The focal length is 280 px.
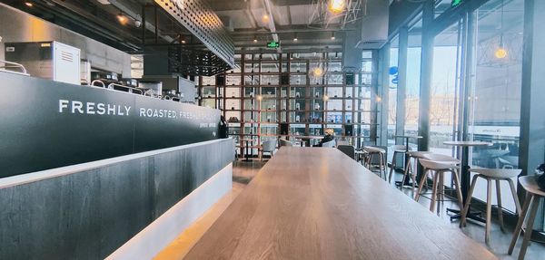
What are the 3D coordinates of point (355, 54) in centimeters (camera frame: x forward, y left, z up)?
(762, -229, 208)

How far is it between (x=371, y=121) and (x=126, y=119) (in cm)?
812

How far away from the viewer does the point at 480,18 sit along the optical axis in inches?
175

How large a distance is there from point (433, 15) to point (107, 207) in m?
6.27

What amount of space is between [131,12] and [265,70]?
6.11 meters

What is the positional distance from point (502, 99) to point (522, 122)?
0.87 metres

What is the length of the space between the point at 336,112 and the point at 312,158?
25.1 feet

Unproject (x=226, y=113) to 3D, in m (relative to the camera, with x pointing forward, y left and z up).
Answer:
(10.49, 1.74, 0.62)

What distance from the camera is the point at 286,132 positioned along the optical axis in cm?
970

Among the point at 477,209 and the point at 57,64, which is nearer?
the point at 57,64

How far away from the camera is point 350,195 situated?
4.19 ft

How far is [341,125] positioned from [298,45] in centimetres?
313

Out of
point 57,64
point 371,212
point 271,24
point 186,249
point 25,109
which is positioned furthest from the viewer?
point 271,24

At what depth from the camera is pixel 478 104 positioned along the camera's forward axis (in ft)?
14.5

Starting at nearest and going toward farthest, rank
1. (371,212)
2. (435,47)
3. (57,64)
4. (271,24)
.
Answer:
(371,212)
(57,64)
(435,47)
(271,24)

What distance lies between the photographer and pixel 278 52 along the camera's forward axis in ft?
31.1

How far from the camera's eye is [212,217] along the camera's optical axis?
4.16 m

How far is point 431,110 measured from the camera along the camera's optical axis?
18.3 feet

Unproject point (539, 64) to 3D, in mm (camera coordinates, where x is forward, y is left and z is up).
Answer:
(3148, -3040, 746)

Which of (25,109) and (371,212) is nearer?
(371,212)

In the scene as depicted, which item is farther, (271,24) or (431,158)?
(271,24)

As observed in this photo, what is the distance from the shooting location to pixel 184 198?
12.0 feet

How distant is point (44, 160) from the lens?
1730mm
